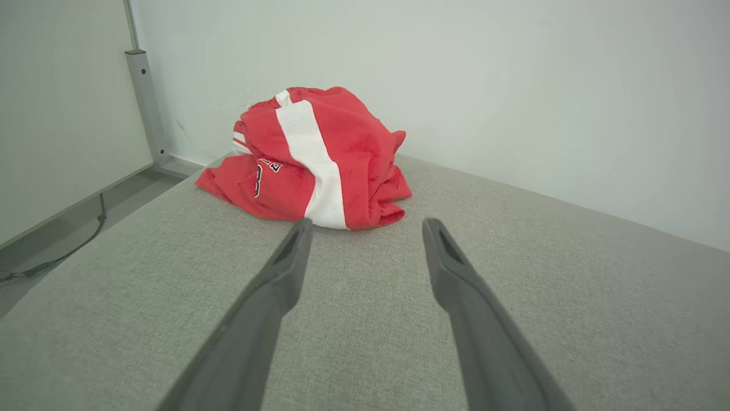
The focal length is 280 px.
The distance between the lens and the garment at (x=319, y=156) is 26.8 centimetres.
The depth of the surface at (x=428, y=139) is 61.6 centimetres.
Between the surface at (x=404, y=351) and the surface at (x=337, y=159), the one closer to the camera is the surface at (x=404, y=351).
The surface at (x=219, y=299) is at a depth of 21.1 centimetres.
